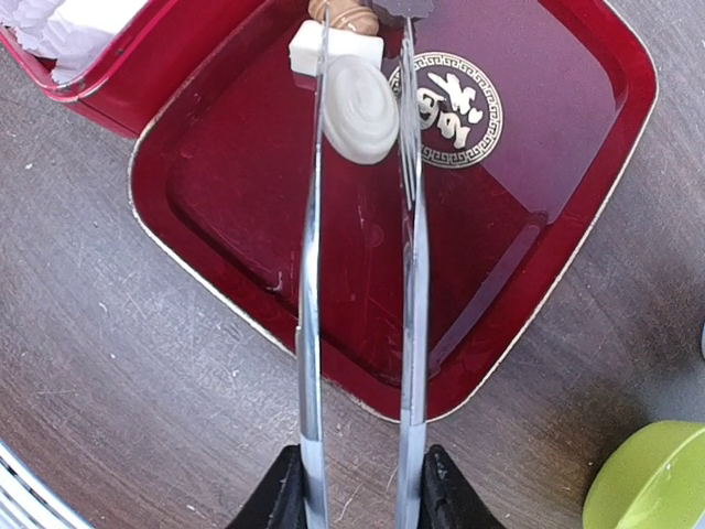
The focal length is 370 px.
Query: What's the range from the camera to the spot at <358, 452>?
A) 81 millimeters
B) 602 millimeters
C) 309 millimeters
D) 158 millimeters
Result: D
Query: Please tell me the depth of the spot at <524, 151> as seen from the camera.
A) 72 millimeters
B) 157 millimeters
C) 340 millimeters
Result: B
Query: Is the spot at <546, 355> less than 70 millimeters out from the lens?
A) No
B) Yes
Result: A
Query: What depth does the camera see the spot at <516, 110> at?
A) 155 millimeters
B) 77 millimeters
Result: A
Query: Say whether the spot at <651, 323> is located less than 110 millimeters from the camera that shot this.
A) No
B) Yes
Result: A
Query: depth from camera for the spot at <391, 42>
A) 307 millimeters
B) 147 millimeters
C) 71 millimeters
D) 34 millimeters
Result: B
